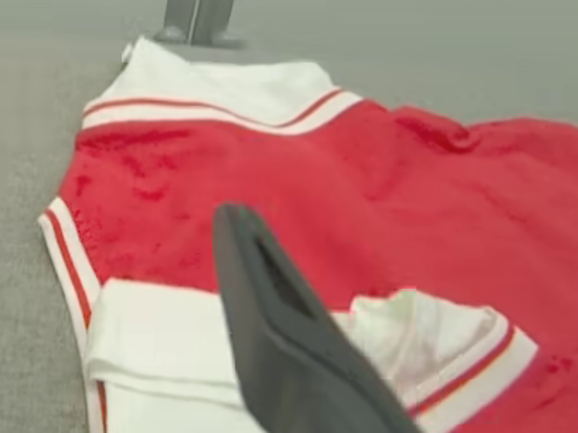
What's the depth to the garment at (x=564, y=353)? I'd estimate 301 millimeters.
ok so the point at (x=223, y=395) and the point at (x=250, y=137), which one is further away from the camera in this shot Farther: the point at (x=250, y=137)
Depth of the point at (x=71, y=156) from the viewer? Depth: 323 millimeters.
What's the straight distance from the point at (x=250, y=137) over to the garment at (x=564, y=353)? Around 149 millimeters.
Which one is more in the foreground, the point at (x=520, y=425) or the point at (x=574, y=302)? It's the point at (x=520, y=425).
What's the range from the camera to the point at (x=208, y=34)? 813 millimeters or so.
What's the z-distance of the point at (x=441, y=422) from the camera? Estimated at 247 millimeters.
